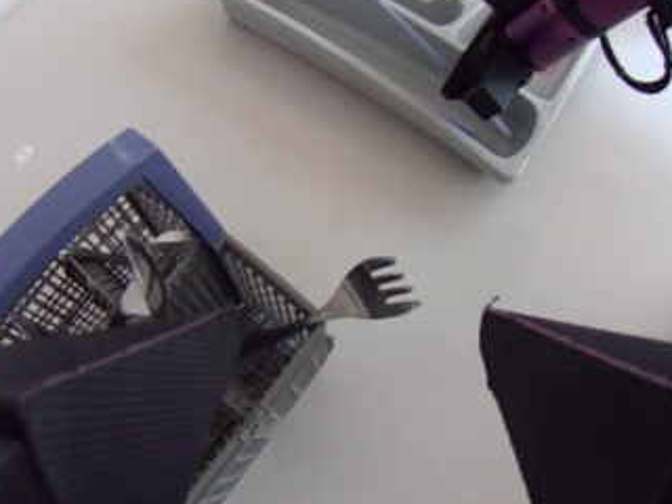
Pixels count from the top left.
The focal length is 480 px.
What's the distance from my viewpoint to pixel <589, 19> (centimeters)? Roughly 23.0 cm.
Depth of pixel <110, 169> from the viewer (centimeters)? I'd estimate 14.1 cm.
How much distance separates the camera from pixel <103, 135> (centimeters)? Its depth is about 39.8 cm.
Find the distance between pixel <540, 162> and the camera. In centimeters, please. About 38.9 cm from the camera.
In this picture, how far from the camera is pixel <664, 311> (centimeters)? Maybe 33.4 cm.
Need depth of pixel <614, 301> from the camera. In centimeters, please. 33.9 cm.
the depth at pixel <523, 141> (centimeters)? It's 36.7 cm away.
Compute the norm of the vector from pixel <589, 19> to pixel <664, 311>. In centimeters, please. Around 25.3 cm.
